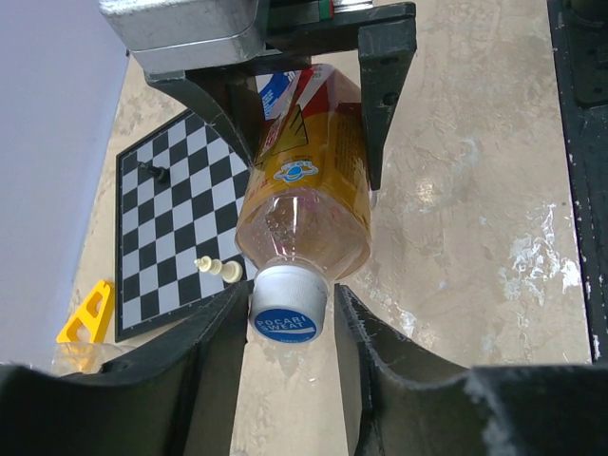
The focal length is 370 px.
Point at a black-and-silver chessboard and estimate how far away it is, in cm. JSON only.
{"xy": [178, 220], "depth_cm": 50.5}
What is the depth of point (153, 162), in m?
0.57
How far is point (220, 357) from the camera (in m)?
0.10
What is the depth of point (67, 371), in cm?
32.2
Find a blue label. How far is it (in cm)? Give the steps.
Location: (281, 325)
Opposite edges: (256, 325), (314, 325)
Size in the image = 314 − 256 = 58 px
True size ≈ 2.3 cm
Distance from the camera = focal length × true size ÷ size in the image = 370 × 2.3 ÷ 58 = 14.7 cm
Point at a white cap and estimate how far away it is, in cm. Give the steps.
Location: (290, 294)
Opposite edges: (252, 298), (324, 309)
Size in the image = √((324 − 252)² + (309 − 298)²) = 73 px
True size ≈ 2.8 cm
Distance from the camera = focal length × true size ÷ size in the image = 370 × 2.8 ÷ 73 = 14.2 cm
